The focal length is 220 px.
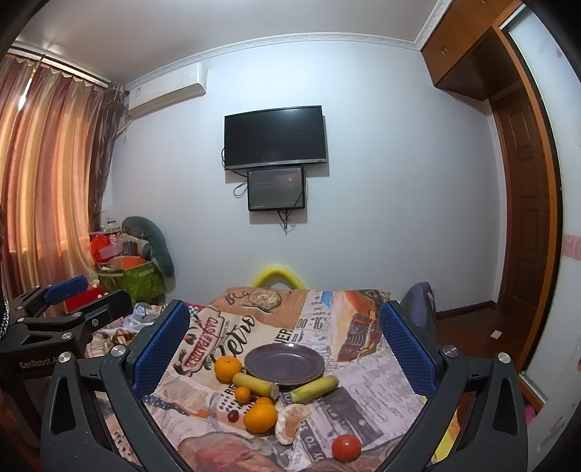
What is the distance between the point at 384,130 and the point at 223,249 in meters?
1.523

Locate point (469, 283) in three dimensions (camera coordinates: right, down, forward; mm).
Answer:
(1646, 375, 1461)

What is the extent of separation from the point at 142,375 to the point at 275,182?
1.488 meters

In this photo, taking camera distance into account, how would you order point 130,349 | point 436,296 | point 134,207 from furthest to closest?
1. point 134,207
2. point 436,296
3. point 130,349

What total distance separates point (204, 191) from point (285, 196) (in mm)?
644

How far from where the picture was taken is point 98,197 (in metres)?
1.572

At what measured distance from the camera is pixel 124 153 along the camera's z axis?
1.691 meters

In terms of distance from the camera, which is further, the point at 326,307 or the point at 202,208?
the point at 202,208

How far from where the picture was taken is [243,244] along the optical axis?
1645 millimetres

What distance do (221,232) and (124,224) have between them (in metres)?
0.948

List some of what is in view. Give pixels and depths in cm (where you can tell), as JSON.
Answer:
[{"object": "red tomato", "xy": [347, 447]}, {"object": "dark purple plate", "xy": [284, 363], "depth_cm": 50.4}]

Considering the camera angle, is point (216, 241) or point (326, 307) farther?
point (216, 241)

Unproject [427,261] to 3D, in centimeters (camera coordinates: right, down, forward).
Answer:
(111.6, 16.6, 149.2)

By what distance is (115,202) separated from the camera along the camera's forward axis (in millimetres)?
1745

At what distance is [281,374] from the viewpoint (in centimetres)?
45.5

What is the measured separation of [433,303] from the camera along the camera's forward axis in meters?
1.320

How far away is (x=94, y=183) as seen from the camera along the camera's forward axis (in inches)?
58.20

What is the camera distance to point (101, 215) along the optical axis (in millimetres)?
1617
